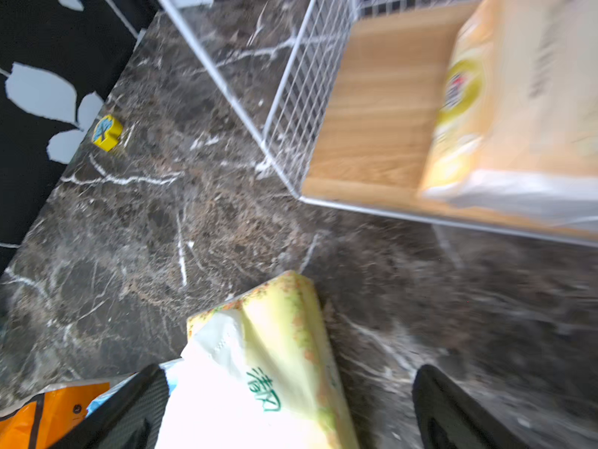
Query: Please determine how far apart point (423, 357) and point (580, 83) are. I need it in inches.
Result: 6.1 inches
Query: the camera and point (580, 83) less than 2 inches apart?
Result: no
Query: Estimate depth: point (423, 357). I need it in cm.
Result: 16.7 centimetres
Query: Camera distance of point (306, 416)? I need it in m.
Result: 0.125 metres
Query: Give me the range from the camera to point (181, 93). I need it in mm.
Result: 367 millimetres
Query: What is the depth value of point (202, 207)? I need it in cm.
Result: 27.8 centimetres
